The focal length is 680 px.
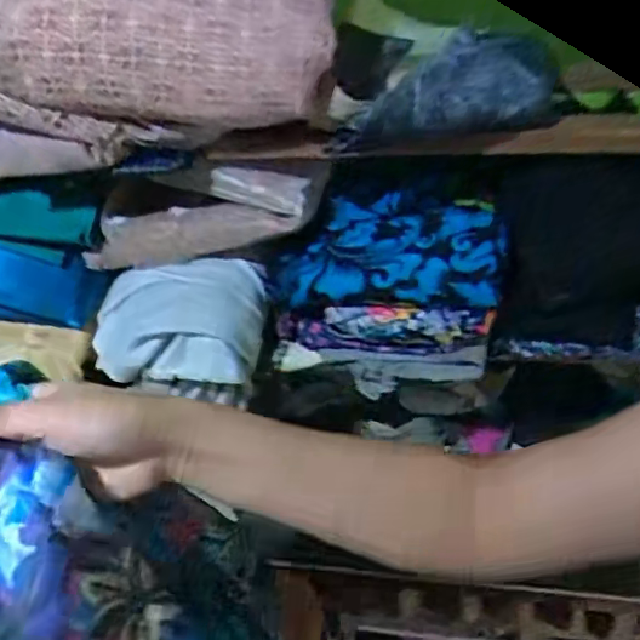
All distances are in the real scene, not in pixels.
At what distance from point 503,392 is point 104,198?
23.52 inches

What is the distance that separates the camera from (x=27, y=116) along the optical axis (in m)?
0.571

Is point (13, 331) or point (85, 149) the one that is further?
point (13, 331)

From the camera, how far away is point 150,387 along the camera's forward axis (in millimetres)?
686

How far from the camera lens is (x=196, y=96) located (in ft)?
1.775

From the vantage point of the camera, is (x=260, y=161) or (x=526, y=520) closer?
(x=526, y=520)

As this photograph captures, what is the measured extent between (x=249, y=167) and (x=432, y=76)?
0.202 metres

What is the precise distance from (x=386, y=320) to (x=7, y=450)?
0.388 meters

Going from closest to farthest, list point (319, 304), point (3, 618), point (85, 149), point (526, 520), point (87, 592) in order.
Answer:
point (3, 618), point (87, 592), point (526, 520), point (85, 149), point (319, 304)

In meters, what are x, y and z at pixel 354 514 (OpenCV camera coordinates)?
(0.020, 0.110, 0.383)

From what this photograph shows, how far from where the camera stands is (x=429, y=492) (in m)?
0.384

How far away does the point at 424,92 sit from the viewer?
0.518 meters

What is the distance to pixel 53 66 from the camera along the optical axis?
53.4 cm

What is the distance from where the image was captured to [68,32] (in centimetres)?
51.7

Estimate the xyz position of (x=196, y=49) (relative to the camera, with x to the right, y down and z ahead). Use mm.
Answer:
(-96, -211, 528)

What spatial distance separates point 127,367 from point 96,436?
35.0 cm

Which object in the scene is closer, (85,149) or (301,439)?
(301,439)

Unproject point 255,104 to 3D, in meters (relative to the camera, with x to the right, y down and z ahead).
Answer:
(-0.053, -0.177, 0.555)

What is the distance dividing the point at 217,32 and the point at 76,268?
302 millimetres

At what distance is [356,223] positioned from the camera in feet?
2.221

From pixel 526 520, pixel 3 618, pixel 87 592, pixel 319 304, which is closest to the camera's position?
pixel 3 618

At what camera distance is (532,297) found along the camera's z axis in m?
0.653
